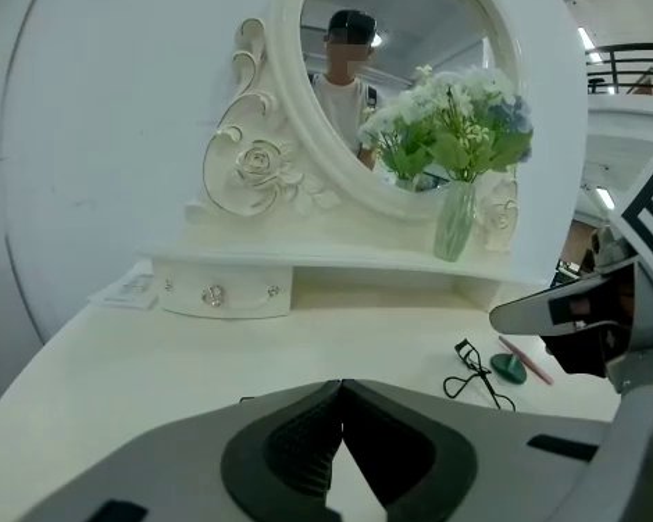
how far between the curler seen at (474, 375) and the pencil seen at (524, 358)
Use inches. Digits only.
4.8
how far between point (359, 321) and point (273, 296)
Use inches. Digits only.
4.8
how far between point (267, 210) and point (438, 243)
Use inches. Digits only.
10.8
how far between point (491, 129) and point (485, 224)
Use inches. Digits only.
9.5
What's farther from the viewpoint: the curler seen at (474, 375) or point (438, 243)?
point (438, 243)
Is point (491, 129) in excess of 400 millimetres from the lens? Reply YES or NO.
NO.
